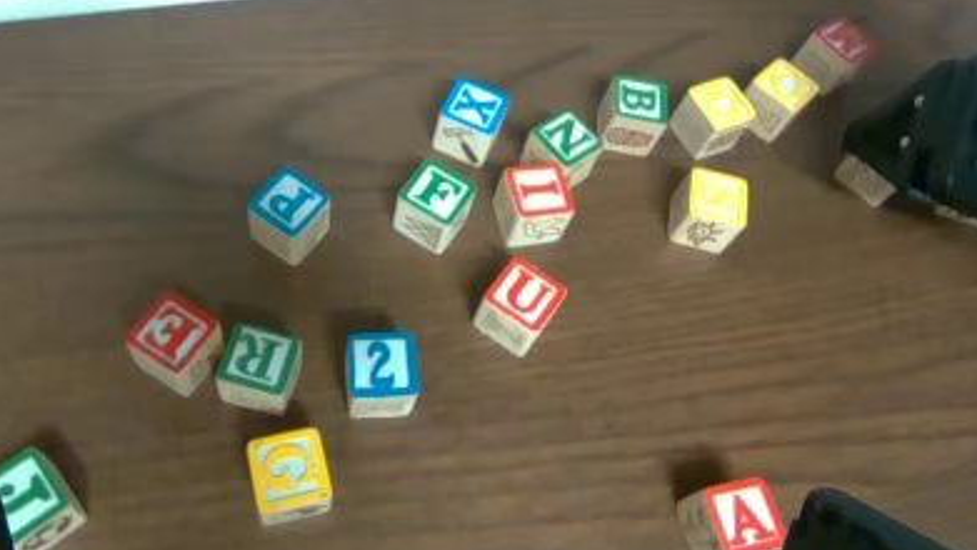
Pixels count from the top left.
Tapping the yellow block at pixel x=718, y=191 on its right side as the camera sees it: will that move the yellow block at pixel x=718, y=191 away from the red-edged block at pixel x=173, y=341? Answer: no
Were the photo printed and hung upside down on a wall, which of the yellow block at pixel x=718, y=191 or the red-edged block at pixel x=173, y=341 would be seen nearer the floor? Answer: the yellow block
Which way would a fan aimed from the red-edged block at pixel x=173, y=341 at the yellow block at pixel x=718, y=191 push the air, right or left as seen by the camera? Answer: right
